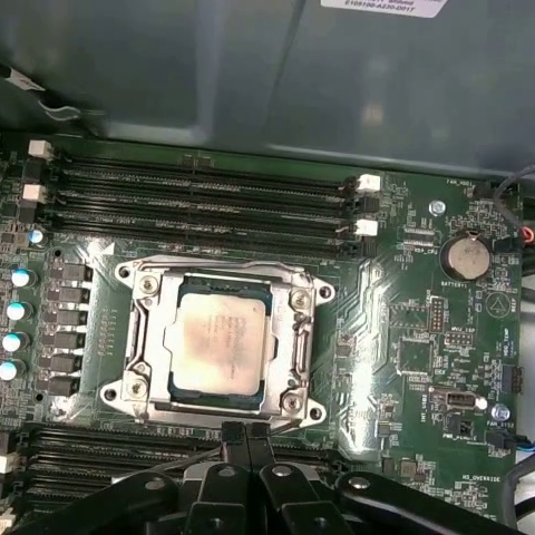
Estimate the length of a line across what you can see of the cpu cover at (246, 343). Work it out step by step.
True span ≈ 8.3 cm
Edges: (127, 334), (311, 349)
Span in pixels = √((311 − 127)² + (349 − 334)²) = 185 px
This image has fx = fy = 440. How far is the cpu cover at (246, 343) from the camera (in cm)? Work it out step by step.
Depth = focal length × true span / span in pixels = 440 × 8.3 / 185 = 19.7 cm
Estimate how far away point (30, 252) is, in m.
0.205
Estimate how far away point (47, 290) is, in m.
0.204
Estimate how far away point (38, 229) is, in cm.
20.1
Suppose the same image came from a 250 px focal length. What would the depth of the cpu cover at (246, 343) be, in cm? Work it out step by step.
Depth = focal length × true span / span in pixels = 250 × 8.3 / 185 = 11.2 cm
